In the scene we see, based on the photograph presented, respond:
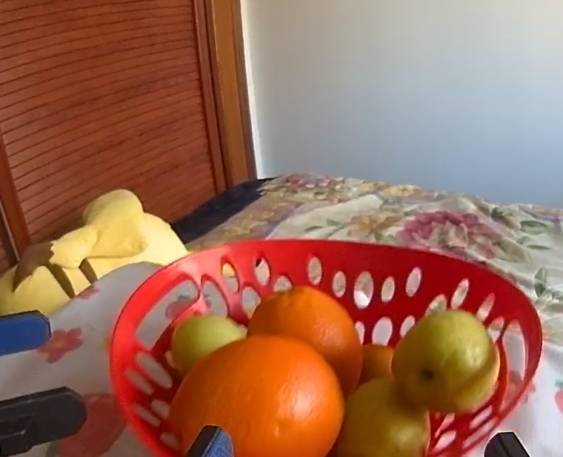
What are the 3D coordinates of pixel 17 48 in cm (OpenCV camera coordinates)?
(-55.2, -39.2, 77.8)

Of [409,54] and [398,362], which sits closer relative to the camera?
[398,362]

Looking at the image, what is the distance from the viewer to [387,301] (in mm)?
339

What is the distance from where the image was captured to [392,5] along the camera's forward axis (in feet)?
6.088

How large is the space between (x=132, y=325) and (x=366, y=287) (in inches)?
7.28

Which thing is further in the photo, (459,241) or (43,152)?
(459,241)

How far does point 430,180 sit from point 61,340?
1963mm

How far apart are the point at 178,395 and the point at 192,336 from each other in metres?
0.063

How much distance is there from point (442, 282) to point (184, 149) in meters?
1.085

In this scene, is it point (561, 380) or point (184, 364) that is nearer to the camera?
point (184, 364)

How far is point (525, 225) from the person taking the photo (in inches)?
43.85

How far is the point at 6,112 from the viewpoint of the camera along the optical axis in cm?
78.8

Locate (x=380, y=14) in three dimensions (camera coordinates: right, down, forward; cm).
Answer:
(40.5, -100.0, 190.3)

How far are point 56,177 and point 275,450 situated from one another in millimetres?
914

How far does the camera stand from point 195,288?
0.354m

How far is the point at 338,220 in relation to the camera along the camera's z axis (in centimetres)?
125.3

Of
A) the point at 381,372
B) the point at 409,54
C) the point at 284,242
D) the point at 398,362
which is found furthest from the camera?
the point at 409,54

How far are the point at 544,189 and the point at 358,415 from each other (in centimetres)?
198.9

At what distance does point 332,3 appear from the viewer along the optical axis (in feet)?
6.526

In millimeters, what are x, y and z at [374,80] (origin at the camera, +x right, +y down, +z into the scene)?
(412, -713, 2058)

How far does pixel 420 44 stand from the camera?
1.874 m

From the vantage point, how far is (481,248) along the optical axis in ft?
3.412

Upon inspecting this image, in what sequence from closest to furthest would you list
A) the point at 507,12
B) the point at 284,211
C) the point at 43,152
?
1. the point at 43,152
2. the point at 284,211
3. the point at 507,12
